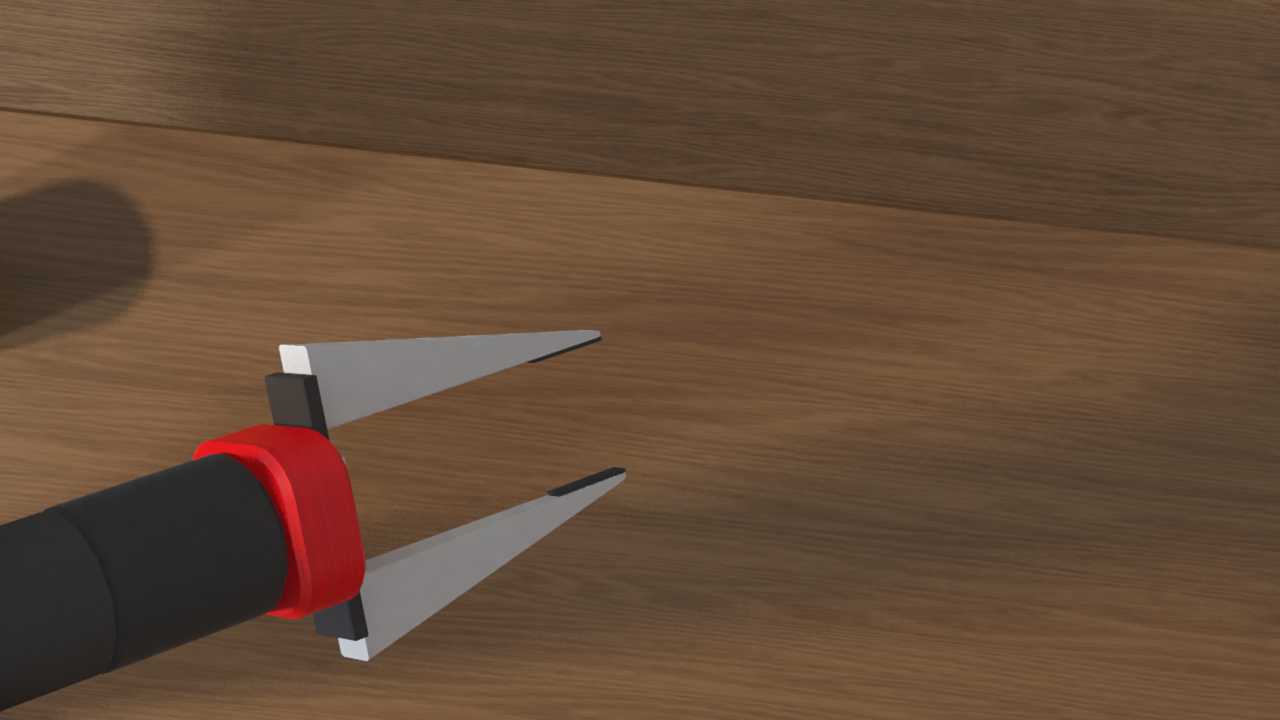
Query: Find the distance between pixel [566, 163] and pixel [873, 188]. I need it in meters. Digits only.
Result: 0.22
Query: Quick one: depth of pixel [879, 225], in meters? Digits only.
Result: 1.38
Query: What's the depth of pixel [987, 648] in this frame, in meters? Digits only.
Result: 1.38
Query: What distance is pixel [233, 547] from the camera at, in meters? Digits only.
Result: 0.89
Query: Guess how far pixel [203, 510] is from the lens. I need it in meters. Digits only.
Result: 0.89
Query: How far into the scene is pixel [873, 188], counting from the camera, in meters? Digits only.
Result: 2.10
